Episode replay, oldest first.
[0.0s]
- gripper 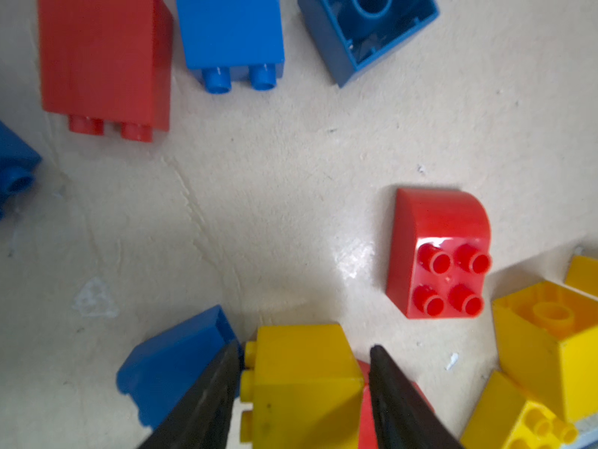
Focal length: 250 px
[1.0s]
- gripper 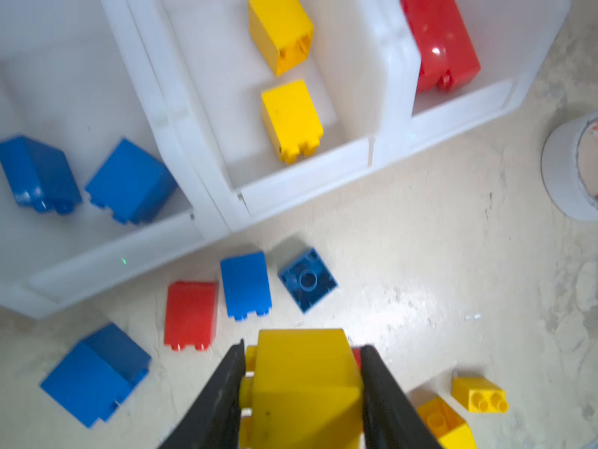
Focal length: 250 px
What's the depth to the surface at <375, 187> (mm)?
210
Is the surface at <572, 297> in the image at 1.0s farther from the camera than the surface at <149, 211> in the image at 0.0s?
yes
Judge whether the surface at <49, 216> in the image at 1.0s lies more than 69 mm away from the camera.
yes
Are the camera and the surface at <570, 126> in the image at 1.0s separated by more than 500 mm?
no
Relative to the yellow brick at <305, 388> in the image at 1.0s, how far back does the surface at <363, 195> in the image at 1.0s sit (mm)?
125
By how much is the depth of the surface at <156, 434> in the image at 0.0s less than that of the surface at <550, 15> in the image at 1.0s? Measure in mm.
93
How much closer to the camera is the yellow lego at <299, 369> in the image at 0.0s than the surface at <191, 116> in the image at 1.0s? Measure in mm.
26
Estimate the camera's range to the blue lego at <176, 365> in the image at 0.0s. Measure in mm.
99
